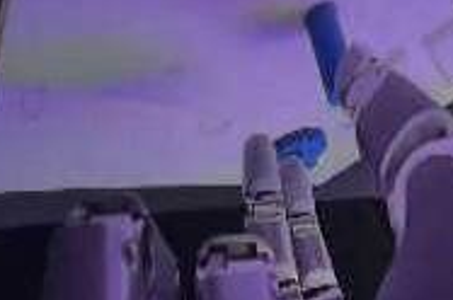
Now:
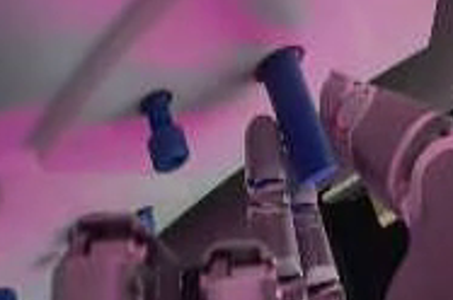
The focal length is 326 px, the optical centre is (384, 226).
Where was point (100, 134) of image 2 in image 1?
out of view
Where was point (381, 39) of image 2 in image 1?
out of view
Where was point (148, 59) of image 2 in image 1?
out of view
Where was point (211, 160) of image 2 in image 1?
out of view
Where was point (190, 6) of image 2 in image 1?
out of view
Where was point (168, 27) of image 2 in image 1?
out of view
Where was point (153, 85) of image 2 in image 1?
out of view
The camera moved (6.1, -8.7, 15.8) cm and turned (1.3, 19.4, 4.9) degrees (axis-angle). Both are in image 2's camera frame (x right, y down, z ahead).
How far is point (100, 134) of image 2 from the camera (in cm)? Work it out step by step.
Same point in image 1: out of view, so can't triangulate
Depth ≈ 8.7 cm
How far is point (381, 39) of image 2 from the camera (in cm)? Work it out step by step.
Same point in image 1: out of view, so can't triangulate
Depth ≈ 17.4 cm
